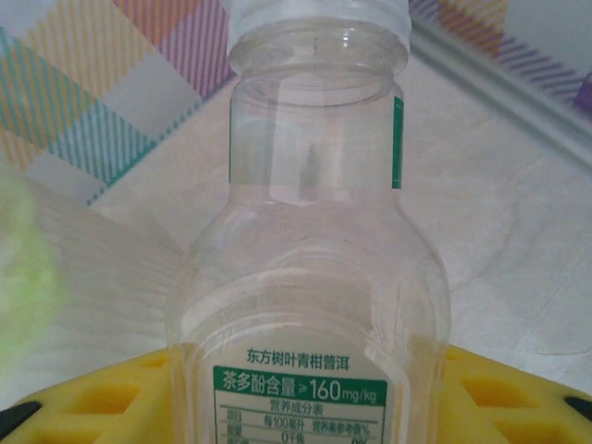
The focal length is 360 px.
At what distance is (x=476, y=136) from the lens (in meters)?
0.312

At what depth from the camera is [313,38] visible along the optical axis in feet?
0.212

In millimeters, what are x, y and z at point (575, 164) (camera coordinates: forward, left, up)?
(278, -219, 46)

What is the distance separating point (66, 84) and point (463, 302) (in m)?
0.437

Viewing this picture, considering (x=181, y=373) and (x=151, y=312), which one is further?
(x=151, y=312)

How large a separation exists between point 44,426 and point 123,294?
7.24 inches

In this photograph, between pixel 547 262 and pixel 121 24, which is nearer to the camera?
pixel 547 262

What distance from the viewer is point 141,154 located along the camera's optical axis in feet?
1.570

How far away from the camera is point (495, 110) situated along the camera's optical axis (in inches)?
12.46

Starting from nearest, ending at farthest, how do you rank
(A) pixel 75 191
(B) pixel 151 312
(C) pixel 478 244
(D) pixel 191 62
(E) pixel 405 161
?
1. (B) pixel 151 312
2. (C) pixel 478 244
3. (E) pixel 405 161
4. (D) pixel 191 62
5. (A) pixel 75 191

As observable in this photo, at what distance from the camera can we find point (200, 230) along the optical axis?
39.1 centimetres

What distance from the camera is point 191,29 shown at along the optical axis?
41.0 centimetres

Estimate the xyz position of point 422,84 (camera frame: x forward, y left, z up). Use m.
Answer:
(0.349, -0.126, 0.134)

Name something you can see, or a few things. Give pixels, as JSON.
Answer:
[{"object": "clear green-labelled bottle", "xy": [310, 305]}]

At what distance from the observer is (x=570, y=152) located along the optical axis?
0.931 feet

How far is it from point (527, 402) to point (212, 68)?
47.5 centimetres

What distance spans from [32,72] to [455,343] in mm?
458

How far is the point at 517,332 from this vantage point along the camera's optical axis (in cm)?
25.4
